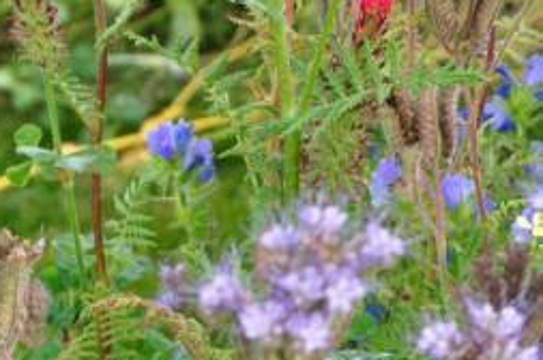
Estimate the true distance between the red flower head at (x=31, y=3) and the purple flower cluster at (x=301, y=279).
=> 209 millimetres.
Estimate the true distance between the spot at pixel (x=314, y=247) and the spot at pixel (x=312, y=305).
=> 14 millimetres.
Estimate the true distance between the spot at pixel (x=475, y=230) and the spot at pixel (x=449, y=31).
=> 92 millimetres.
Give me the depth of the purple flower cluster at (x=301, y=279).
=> 557 millimetres.
